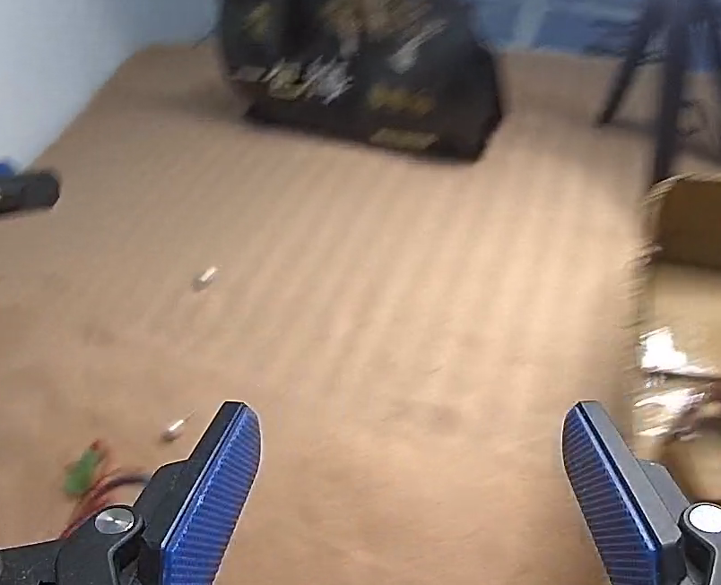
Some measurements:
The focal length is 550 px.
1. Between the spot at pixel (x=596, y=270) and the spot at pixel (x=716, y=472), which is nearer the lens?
the spot at pixel (x=716, y=472)
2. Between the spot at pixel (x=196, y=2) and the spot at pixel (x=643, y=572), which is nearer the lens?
the spot at pixel (x=643, y=572)
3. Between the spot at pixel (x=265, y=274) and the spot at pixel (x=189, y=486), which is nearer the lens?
the spot at pixel (x=189, y=486)
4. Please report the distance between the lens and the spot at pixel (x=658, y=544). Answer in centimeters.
roughly 6.6 cm
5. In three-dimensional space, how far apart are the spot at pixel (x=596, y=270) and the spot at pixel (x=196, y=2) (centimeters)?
roughly 67.7 cm
